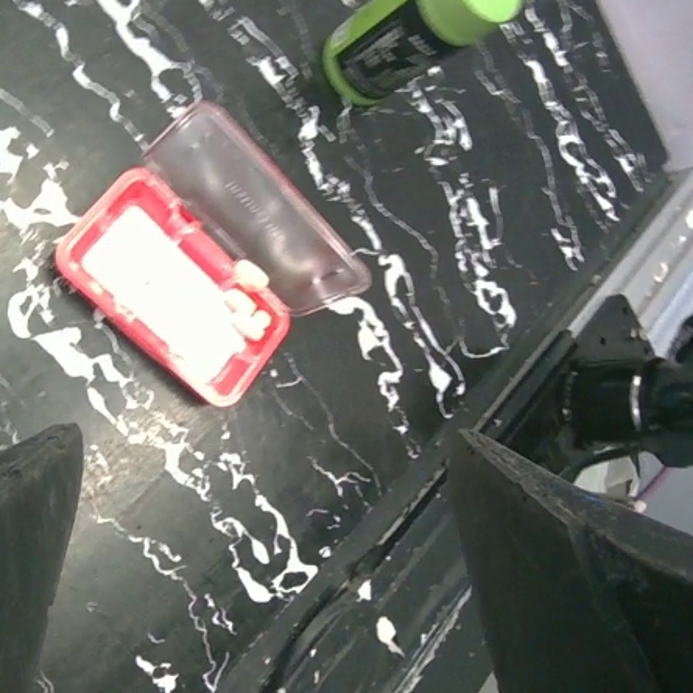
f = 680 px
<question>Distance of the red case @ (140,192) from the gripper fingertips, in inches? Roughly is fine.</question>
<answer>9 inches</answer>
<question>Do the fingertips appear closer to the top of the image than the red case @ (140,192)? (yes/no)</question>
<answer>no</answer>
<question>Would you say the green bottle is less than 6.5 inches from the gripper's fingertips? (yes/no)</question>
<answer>no</answer>
